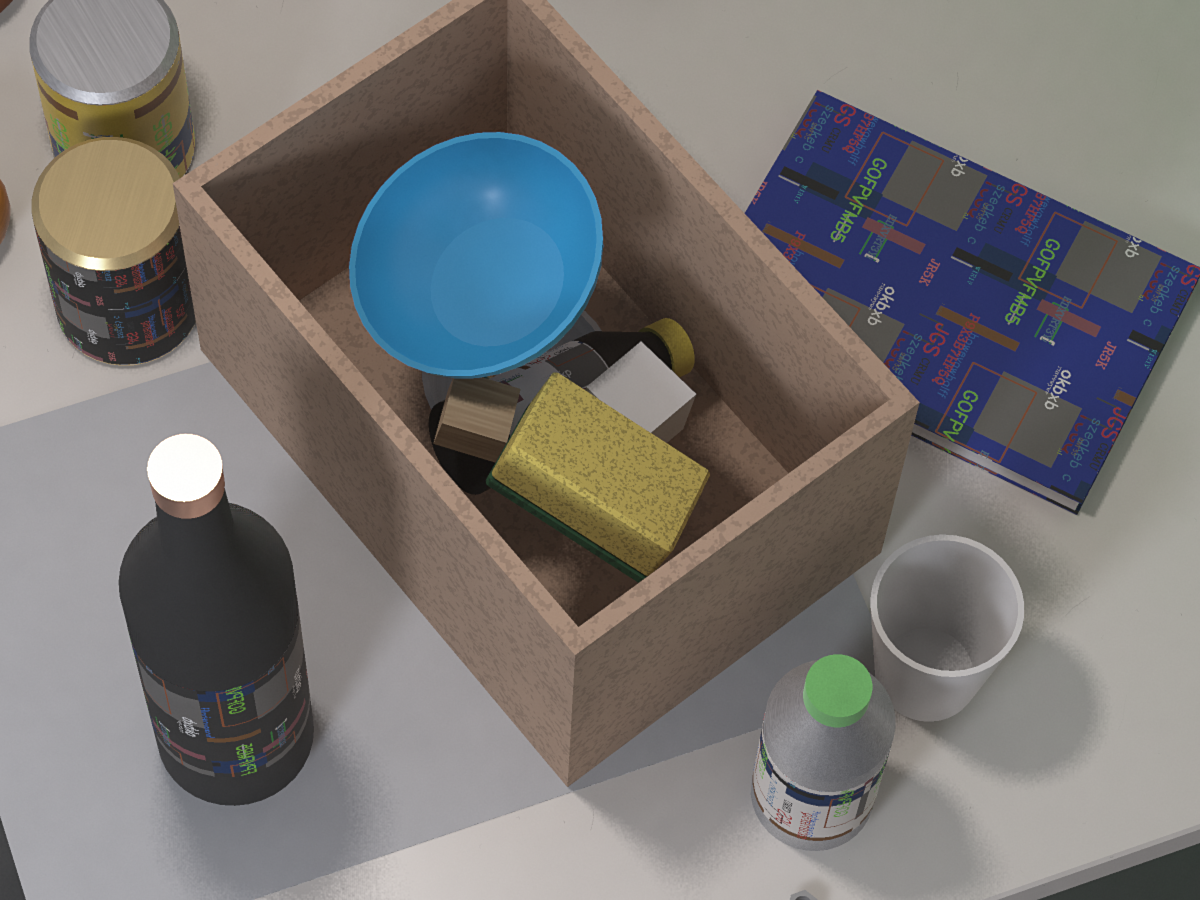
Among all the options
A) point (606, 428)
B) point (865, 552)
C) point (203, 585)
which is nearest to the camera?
point (203, 585)

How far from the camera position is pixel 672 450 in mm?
1590

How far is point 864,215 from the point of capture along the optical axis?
5.820ft

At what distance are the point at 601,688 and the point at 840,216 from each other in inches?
13.20

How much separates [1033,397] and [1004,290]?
0.204 ft

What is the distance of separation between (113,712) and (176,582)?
9.20 inches

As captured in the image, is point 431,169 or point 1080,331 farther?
point 1080,331

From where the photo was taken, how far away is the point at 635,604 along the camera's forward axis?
1.508m

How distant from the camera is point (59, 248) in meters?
1.647

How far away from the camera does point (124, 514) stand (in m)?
1.706

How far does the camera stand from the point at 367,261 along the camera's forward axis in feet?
5.311

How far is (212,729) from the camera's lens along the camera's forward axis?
5.082ft

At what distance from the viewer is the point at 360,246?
5.299 ft

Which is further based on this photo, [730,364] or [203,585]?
[730,364]

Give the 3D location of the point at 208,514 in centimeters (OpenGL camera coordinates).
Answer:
(-16.0, -2.6, -140.0)

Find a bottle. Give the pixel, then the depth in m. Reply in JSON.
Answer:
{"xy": [822, 753], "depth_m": 1.545}

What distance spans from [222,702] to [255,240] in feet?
0.862

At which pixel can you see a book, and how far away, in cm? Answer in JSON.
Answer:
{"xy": [975, 294], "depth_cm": 175.6}

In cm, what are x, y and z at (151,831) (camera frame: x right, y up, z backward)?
(-21.4, -18.2, -163.5)
